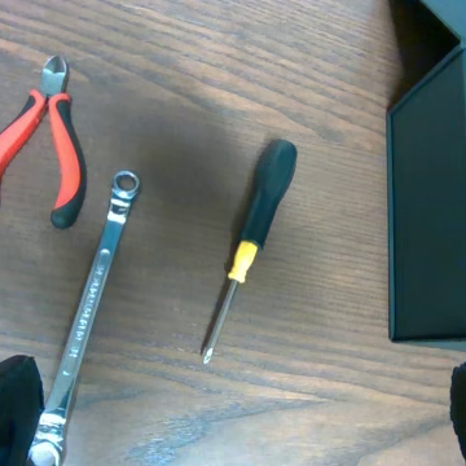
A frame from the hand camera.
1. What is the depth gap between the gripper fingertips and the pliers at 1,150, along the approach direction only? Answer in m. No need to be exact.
0.16 m
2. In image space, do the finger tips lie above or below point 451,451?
above
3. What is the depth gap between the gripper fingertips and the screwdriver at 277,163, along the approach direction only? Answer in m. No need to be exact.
0.19 m
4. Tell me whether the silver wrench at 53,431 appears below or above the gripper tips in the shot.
below
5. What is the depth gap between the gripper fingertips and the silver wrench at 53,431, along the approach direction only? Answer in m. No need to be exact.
0.07 m
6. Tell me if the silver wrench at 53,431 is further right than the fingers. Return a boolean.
false
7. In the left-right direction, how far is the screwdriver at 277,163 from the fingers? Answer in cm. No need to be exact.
right 2 cm
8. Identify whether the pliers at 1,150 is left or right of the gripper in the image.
left
